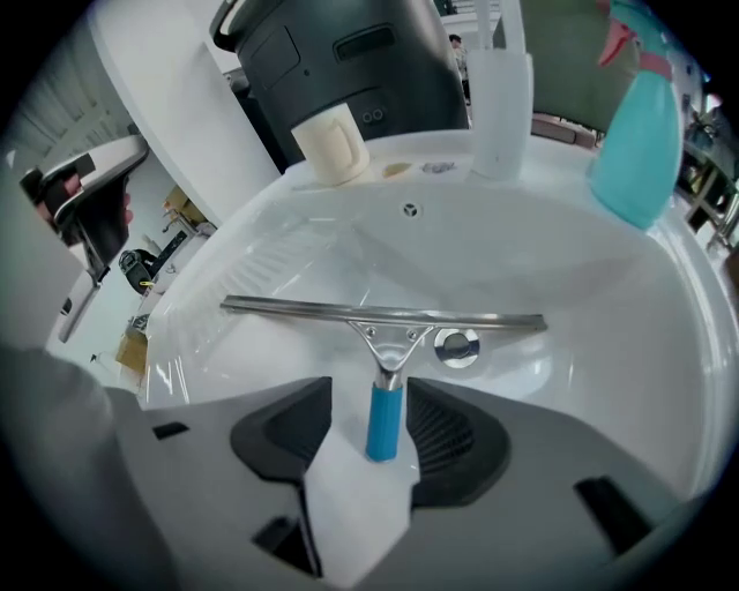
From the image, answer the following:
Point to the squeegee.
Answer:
(387, 345)

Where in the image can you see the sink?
[647,345]

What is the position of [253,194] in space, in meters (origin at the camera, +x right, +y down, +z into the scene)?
(-0.331, -0.286, 0.410)

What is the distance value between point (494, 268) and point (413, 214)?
0.11 m

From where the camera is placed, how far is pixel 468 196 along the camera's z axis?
0.472 feet

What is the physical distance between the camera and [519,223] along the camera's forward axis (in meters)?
0.13

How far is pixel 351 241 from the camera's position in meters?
0.26

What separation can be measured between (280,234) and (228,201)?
0.26 meters

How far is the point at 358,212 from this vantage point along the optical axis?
23.1 cm

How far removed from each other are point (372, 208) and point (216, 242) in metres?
0.29

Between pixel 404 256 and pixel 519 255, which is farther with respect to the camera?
pixel 404 256

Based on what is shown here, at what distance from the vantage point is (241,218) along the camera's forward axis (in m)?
0.28

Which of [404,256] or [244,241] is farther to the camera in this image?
[244,241]

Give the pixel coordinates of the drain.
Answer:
[458, 345]

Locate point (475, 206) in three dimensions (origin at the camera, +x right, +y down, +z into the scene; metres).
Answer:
(0.105, -0.086, 0.146)

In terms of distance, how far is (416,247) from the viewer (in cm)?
21.8

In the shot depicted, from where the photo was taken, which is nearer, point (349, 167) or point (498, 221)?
point (498, 221)

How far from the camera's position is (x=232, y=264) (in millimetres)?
267

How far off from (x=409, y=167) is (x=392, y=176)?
25 mm

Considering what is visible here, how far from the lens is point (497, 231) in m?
0.15
